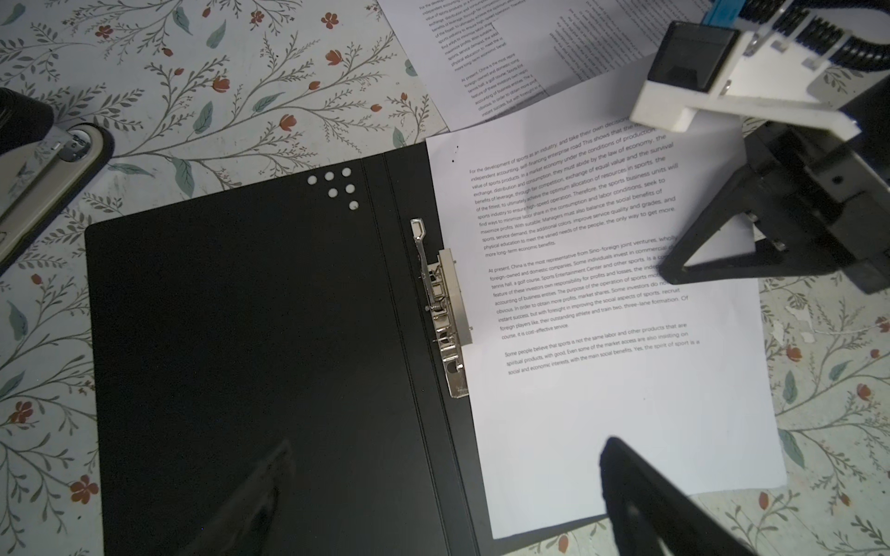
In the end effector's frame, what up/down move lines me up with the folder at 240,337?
Down: 6.2 centimetres.

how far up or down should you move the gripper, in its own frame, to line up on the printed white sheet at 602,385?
Down: 9.1 centimetres.

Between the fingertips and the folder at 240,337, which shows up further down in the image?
The fingertips.

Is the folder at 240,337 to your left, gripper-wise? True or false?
True.

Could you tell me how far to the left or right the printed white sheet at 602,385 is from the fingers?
Right: 12.4 centimetres.

